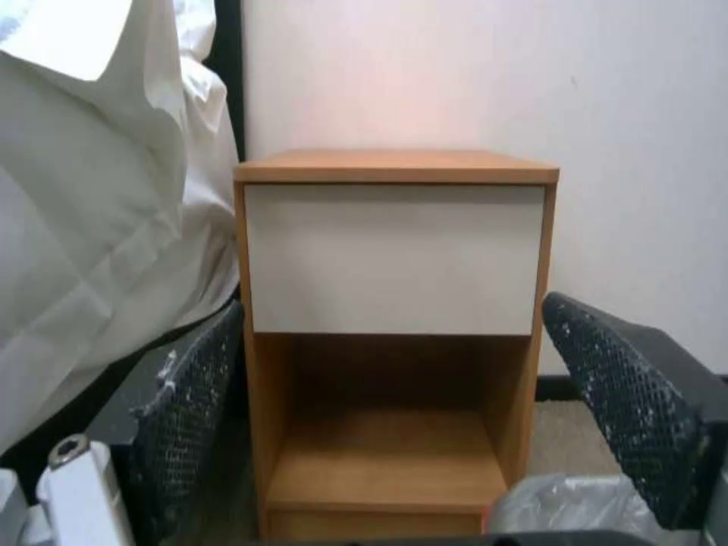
**Question:** Is the spot at pixel 645,285 set back farther from the camera than the spot at pixel 531,394?
[a] No
[b] Yes
**Answer:** [b]

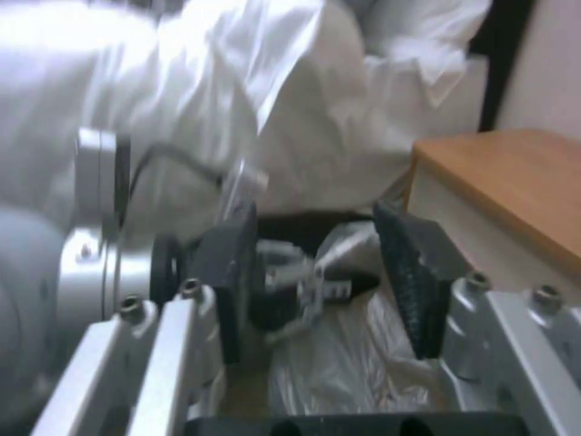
**Question:** Is the spot at pixel 433,203 set back farther from the camera than the spot at pixel 92,103?
[a] Yes
[b] No
**Answer:** [a]

